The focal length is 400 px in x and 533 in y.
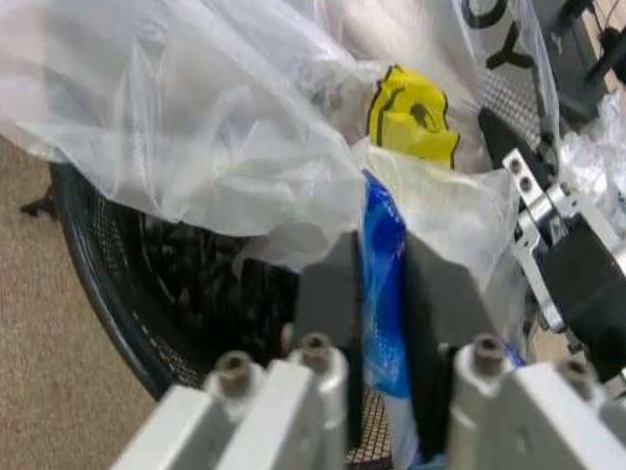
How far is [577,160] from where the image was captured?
827 millimetres

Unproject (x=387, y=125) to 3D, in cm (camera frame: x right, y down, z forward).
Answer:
(4.3, -4.6, 22.6)

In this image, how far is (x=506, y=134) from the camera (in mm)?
232

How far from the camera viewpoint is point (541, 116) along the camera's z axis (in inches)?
8.76

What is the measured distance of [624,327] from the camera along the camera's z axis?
0.156 m

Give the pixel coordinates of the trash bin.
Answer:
(125, 283)

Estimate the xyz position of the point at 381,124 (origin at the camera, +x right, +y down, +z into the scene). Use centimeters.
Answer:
(3.9, -4.6, 22.4)

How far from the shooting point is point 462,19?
0.229 m

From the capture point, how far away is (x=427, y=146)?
23.5 centimetres

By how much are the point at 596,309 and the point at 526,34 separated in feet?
0.410

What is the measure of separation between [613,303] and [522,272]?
0.041m

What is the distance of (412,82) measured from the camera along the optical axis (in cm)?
22.9

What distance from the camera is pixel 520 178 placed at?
213mm
